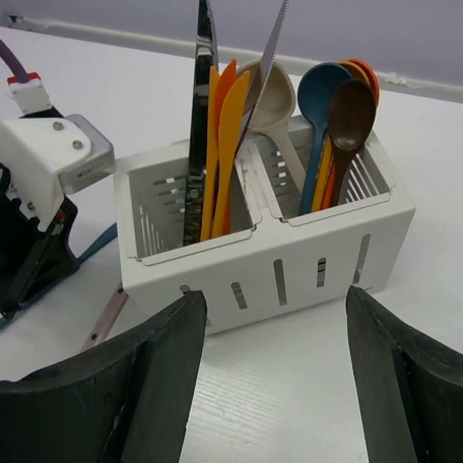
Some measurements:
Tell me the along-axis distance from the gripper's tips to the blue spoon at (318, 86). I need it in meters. 0.179 m.
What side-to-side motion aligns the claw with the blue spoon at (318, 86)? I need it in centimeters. Right: 2.6 cm.
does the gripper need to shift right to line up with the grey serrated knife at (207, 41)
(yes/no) No.
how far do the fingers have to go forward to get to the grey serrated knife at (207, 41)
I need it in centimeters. 18.6 cm.
